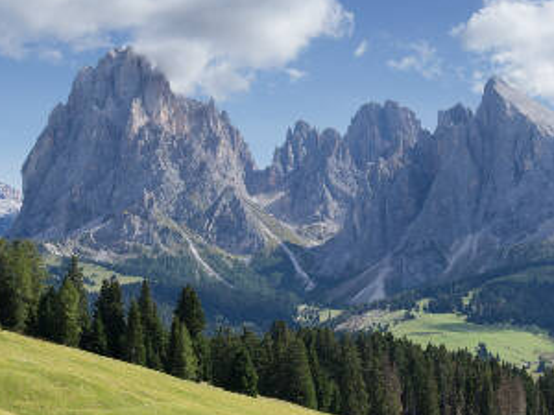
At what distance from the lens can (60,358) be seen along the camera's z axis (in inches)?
2871

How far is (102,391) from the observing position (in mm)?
63644

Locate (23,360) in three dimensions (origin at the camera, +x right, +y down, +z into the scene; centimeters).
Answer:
(-2233, 1372, 6663)

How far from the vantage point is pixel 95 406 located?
196ft

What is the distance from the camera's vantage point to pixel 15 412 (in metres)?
54.9

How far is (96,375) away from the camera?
228 ft

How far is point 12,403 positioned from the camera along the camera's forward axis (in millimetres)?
56338

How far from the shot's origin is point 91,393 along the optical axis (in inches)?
2452

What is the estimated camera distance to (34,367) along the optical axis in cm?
6481

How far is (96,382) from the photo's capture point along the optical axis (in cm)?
6558
